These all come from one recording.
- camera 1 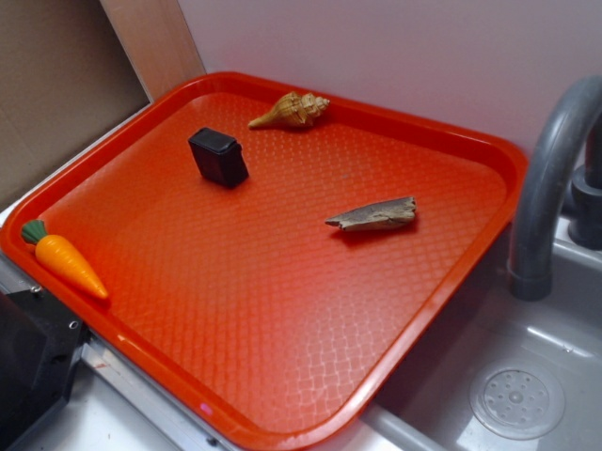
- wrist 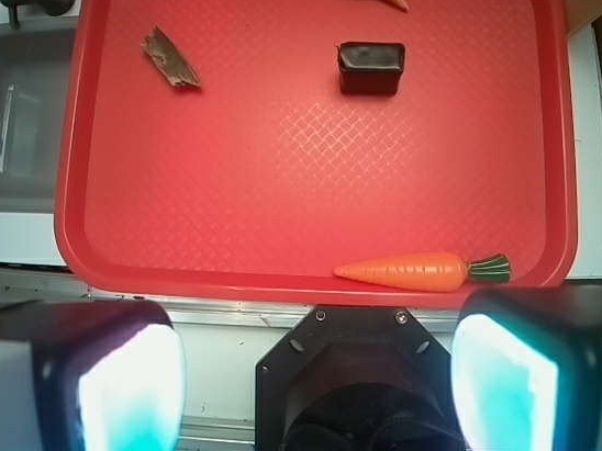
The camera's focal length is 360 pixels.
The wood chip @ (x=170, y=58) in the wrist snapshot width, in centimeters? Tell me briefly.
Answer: Looks like 2.2 centimeters.
